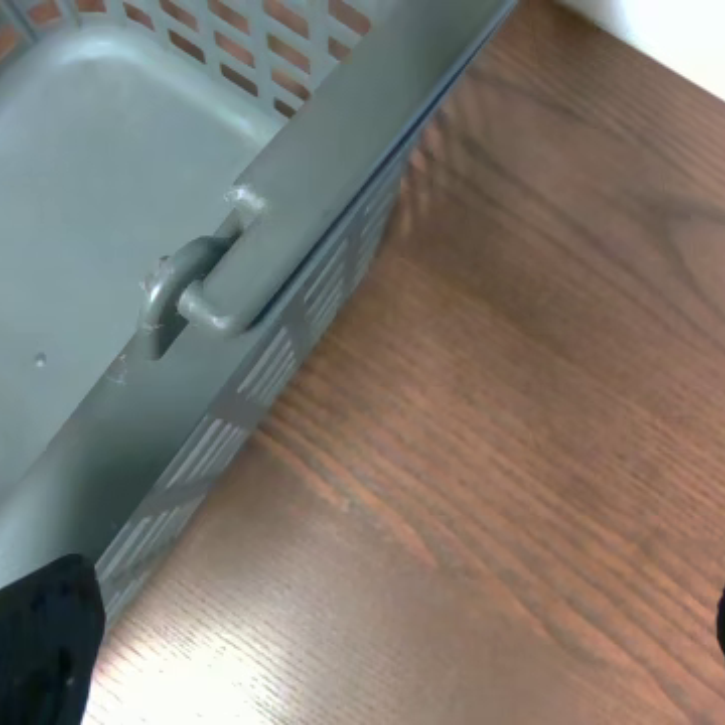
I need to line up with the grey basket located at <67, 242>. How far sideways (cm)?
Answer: Left by 19.7 cm
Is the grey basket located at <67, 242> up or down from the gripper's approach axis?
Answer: Down
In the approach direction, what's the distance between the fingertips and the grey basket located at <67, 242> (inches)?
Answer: 11.7 in
